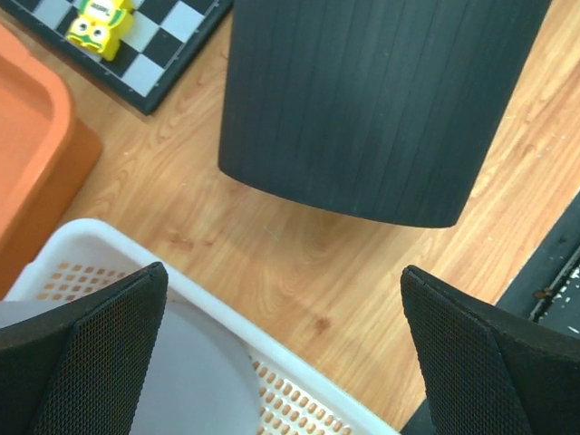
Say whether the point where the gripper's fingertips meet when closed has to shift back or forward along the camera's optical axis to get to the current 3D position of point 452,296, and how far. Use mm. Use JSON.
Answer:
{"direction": "back", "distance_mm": 40}

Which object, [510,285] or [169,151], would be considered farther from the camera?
[169,151]

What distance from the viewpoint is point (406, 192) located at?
0.228 meters

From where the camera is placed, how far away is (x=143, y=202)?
0.420 metres

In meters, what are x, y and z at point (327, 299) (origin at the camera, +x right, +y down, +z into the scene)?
(0.037, 0.080, 0.383)

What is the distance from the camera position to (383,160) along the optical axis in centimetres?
22.0

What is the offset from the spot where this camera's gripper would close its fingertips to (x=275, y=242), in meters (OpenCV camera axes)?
(-0.011, 0.005, 0.247)

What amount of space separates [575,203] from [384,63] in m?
0.284

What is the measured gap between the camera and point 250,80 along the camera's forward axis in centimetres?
22.9

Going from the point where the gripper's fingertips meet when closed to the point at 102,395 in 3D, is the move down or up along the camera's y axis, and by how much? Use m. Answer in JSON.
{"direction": "down", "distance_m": 0.025}

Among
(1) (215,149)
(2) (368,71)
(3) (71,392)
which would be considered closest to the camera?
(3) (71,392)

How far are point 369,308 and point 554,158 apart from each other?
0.740ft

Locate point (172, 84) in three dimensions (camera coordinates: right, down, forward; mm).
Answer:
(-126, -142, 417)

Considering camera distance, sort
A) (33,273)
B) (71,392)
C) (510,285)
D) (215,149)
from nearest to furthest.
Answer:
(71,392)
(33,273)
(510,285)
(215,149)

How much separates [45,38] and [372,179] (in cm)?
42.8

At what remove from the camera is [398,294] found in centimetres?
37.5

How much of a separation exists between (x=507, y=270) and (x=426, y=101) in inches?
9.12

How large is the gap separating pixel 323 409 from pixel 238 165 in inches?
9.88

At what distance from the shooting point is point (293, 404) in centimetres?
36.8

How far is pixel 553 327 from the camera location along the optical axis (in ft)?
1.162

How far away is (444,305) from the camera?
0.363 feet

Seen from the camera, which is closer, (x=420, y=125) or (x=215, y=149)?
(x=420, y=125)

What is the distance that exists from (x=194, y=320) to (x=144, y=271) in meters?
0.203

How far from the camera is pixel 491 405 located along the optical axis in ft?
0.279

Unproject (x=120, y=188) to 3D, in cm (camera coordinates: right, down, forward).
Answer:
(-18.5, -3.1, 42.5)

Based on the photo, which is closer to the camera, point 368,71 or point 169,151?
point 368,71

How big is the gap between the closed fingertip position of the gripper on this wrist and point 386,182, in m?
0.103
